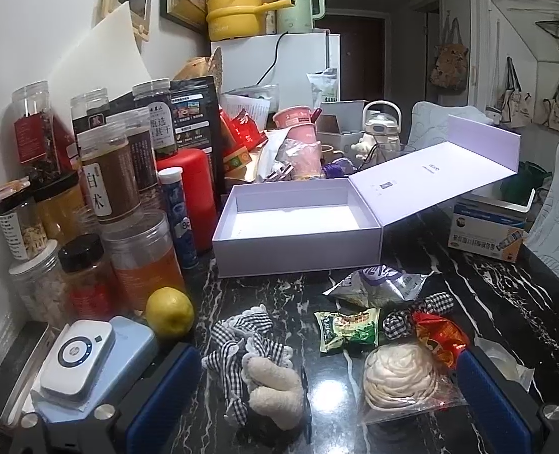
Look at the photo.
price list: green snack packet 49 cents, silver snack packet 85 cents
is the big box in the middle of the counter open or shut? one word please open
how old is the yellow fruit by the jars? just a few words can't tell from the photo
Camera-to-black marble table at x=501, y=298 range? 31 centimetres
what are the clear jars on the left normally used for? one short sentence they're normally used for storing food or seasonings.
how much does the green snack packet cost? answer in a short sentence the green snack packet costs 49 cents.
